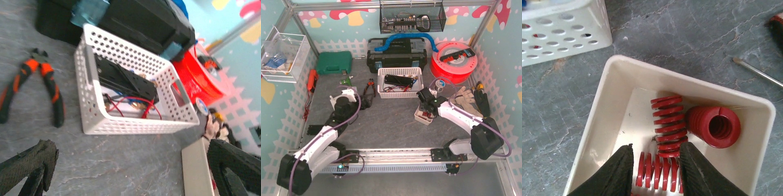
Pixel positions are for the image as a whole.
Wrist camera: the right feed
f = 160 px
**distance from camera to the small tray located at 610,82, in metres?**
Roughly 0.104 m.

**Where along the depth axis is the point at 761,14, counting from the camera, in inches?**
Depth: 6.7 in.

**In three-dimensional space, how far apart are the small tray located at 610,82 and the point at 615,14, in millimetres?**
Estimated: 107 mm.

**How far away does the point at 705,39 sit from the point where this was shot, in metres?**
It's 0.171 m away.

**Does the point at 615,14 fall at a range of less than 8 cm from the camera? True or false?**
False

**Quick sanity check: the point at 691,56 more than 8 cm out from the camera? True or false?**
True

